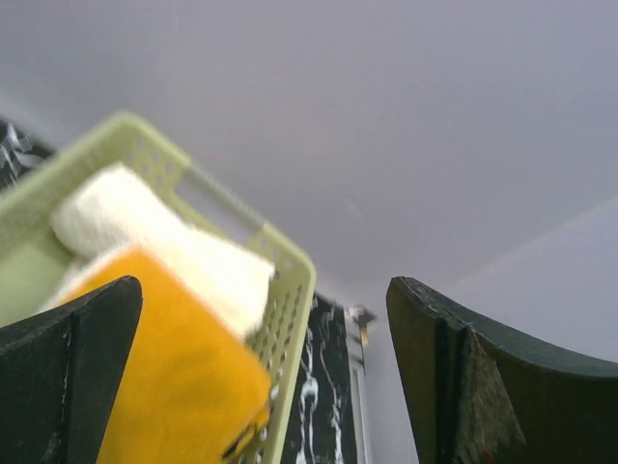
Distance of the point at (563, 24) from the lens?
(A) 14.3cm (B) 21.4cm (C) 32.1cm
C
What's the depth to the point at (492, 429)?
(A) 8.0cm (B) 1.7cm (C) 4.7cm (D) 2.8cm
A
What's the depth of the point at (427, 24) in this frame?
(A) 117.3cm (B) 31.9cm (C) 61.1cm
B
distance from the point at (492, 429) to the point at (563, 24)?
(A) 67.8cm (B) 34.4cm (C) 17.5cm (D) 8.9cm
B
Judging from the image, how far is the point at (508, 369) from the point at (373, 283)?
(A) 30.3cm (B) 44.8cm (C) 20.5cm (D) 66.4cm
B
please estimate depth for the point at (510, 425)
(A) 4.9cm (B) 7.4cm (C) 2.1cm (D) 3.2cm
B
